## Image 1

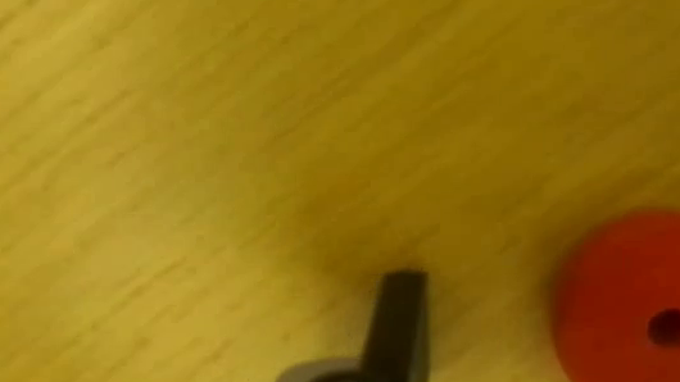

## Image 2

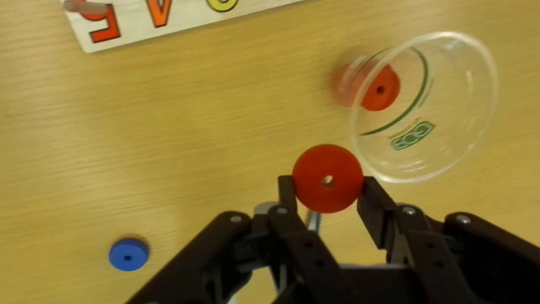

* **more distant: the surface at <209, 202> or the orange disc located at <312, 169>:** surface at <209, 202>
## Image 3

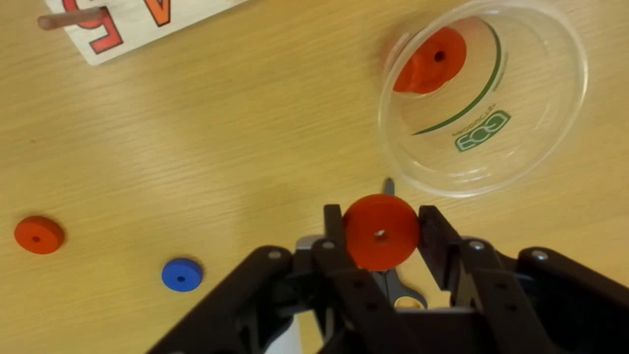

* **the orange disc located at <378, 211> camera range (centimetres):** 16
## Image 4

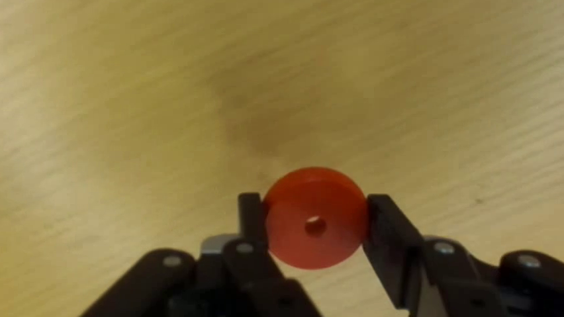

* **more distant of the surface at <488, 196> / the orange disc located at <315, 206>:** surface at <488, 196>
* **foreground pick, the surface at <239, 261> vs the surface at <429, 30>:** surface at <239, 261>
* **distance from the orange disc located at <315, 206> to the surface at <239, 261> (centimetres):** 5
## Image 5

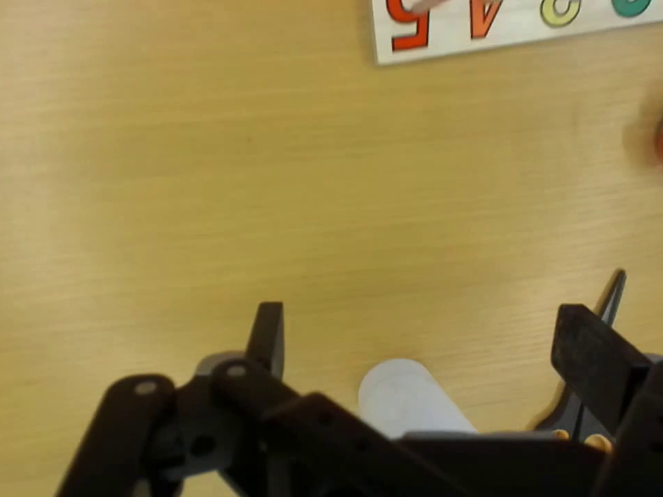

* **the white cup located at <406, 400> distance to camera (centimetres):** 32
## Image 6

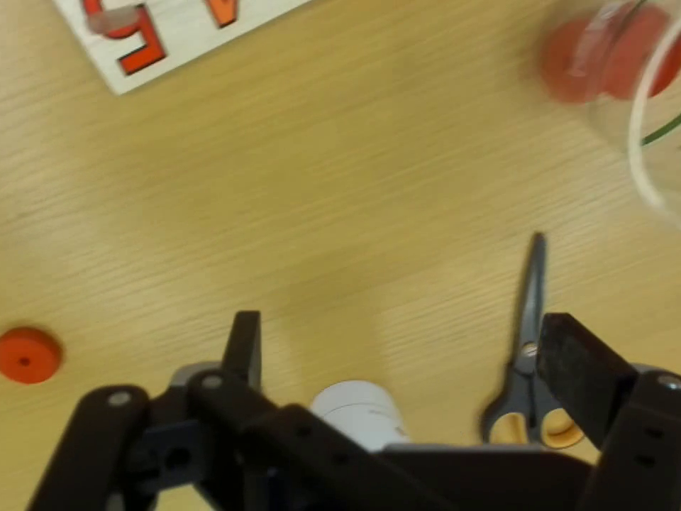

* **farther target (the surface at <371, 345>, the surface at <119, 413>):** surface at <371, 345>
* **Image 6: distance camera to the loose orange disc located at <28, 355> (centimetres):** 30
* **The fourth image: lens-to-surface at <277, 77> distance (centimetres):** 18
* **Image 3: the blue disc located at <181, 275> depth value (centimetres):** 35
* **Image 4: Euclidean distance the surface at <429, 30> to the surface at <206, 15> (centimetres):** 8
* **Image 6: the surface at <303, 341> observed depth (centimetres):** 33
